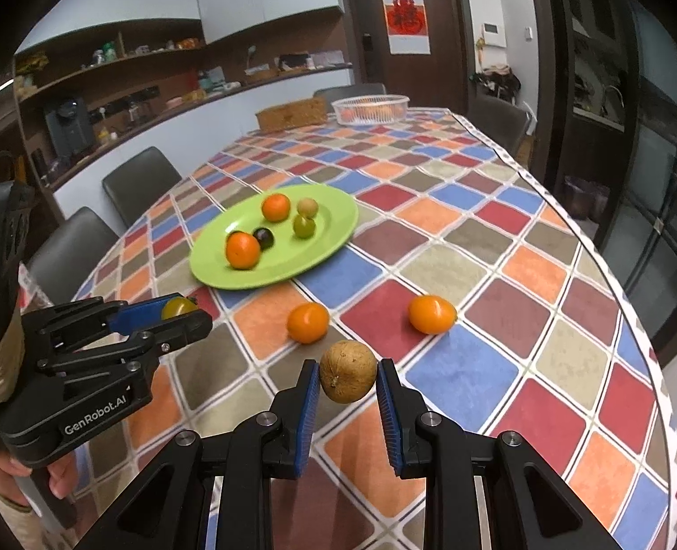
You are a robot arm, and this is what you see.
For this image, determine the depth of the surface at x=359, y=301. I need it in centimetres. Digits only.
24.2
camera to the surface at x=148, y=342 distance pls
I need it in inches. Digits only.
4.2
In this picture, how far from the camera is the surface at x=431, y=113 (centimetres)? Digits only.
86.8
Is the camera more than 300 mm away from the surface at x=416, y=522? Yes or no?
no
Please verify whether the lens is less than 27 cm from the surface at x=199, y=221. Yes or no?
no
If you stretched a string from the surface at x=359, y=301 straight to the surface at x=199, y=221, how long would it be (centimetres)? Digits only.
35.2
